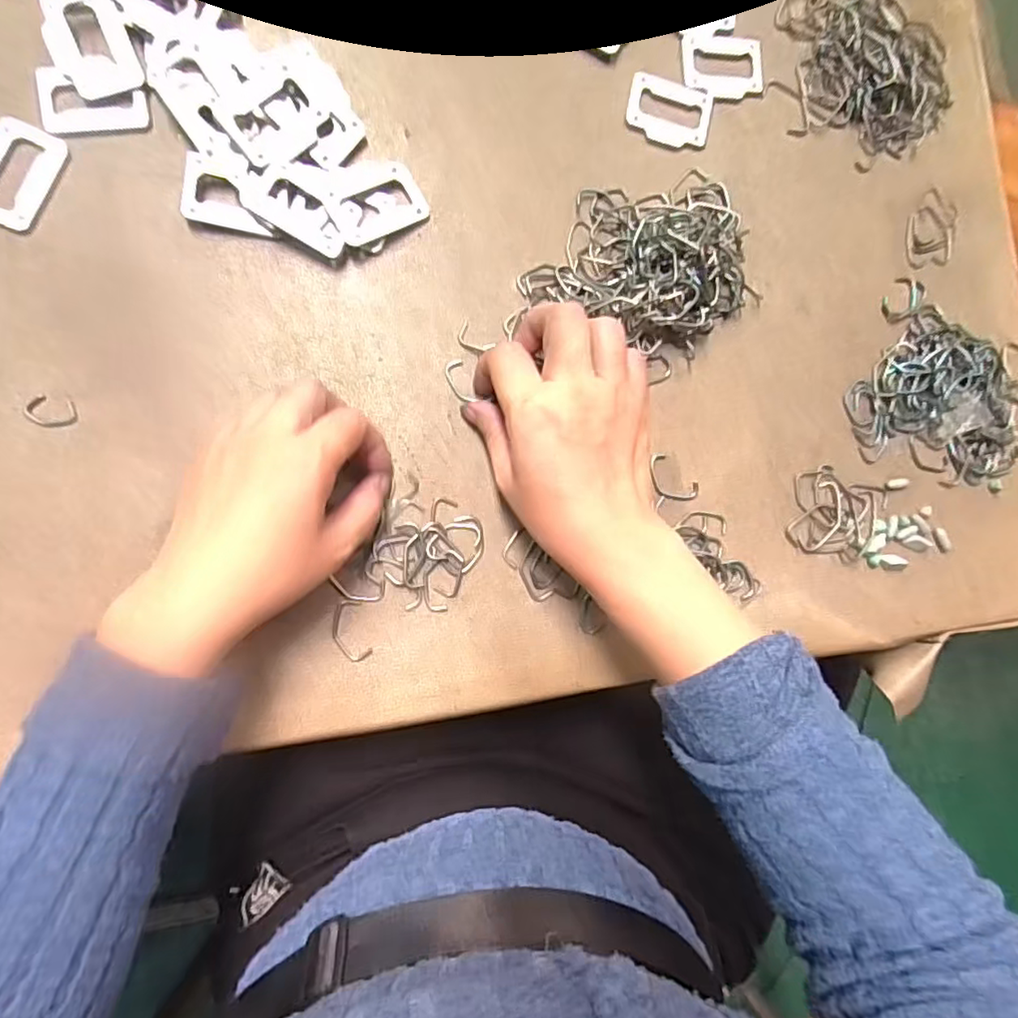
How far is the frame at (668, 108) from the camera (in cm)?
35.6
